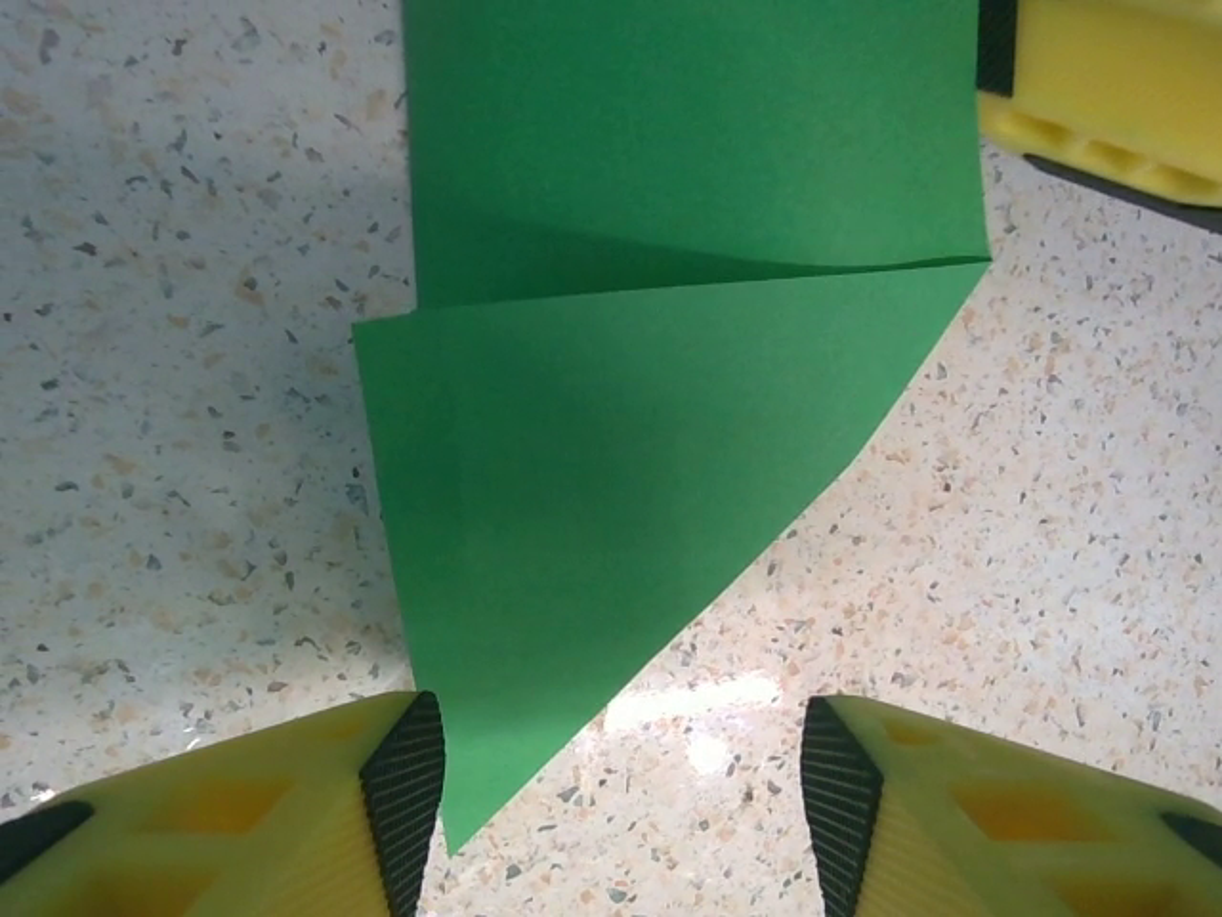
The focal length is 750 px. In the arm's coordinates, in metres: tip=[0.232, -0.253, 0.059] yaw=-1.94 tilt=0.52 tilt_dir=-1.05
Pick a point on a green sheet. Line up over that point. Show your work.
Green sheet: at (701, 228)
Going straight down, the gripper lands at: (534, 621)
Offset right in the picture ≈ 0.034 m
Offset up in the picture ≈ 0.074 m
Picture right, in the arm's axes = (cos(yaw), sin(yaw)) = (cos(-1.94), sin(-1.94)) = (-0.361, -0.933)
Picture up, in the arm's axes = (-sin(yaw), cos(yaw)) = (0.933, -0.361)
Move = offset right × picture right + offset up × picture up = 0.034 × (-0.361, -0.933) + 0.074 × (0.933, -0.361) = (0.057, -0.058) m
Target = tip + move = (0.232, -0.253) + (0.057, -0.058) = (0.289, -0.311) m
Length of the move = √(0.057² + (-0.058)²) = 0.081 m
Lined up already (within 0.02 m)? 0.081 ≥ 0.02, so no
